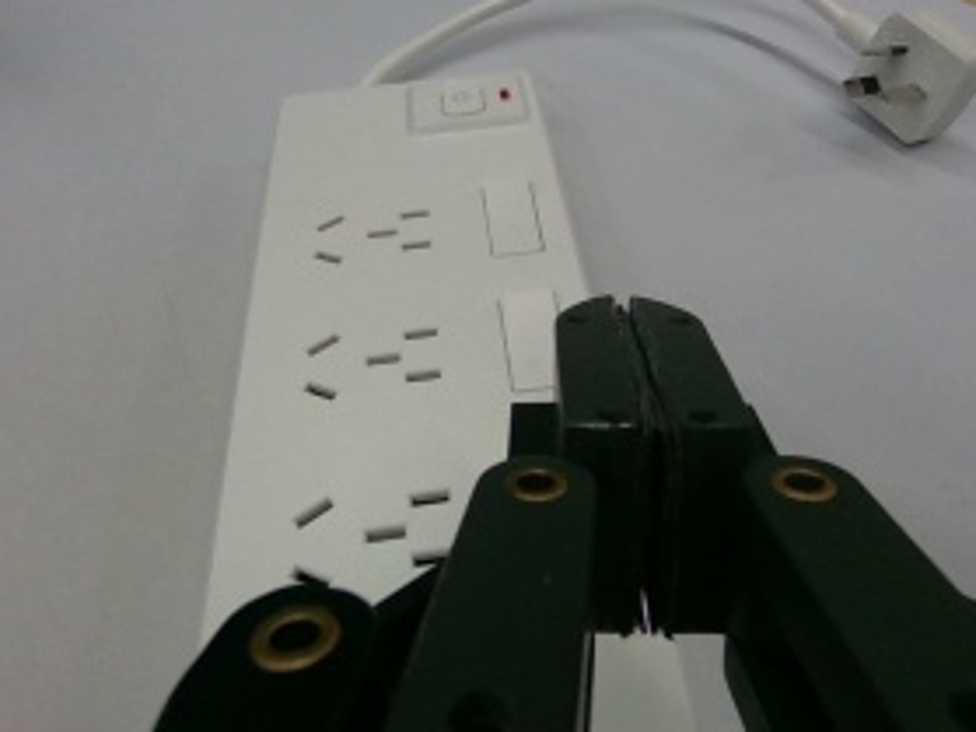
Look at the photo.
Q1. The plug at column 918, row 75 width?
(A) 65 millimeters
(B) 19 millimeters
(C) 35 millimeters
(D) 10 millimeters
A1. C

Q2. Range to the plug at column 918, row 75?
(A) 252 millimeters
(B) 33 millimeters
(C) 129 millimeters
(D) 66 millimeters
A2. A

